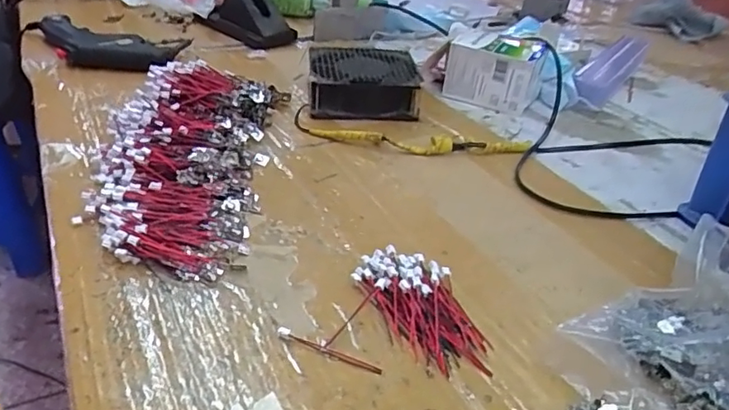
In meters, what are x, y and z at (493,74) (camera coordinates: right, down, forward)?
(0.141, -0.143, 0.631)

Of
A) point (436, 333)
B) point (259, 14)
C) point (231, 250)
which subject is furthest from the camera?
point (259, 14)

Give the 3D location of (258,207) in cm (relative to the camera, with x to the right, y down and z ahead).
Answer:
(-8.2, 0.2, 44.3)

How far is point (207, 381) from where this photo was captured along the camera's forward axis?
0.993 feet

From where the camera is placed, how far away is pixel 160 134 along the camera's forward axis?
0.481m

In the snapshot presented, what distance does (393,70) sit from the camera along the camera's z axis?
0.619 meters

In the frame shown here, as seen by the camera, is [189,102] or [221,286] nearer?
[221,286]

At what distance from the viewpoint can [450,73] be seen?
0.668 meters

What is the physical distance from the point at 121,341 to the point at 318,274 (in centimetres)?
12.6

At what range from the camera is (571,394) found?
309 millimetres

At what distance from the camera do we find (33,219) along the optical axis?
1.497 meters

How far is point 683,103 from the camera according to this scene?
0.705 metres

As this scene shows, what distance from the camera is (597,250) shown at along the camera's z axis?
429mm

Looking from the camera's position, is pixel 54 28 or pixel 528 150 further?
pixel 54 28

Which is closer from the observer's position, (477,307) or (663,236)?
(477,307)

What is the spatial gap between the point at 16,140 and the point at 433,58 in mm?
1248

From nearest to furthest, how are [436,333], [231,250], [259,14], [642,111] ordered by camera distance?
1. [436,333]
2. [231,250]
3. [642,111]
4. [259,14]

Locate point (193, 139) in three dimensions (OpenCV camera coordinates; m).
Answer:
(-0.143, -0.055, 0.483)

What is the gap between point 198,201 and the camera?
42.7 centimetres

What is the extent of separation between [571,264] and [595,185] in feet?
0.443

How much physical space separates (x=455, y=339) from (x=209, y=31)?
2.071 ft

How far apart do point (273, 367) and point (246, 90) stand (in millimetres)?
313

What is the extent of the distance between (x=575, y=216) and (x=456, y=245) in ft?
0.382
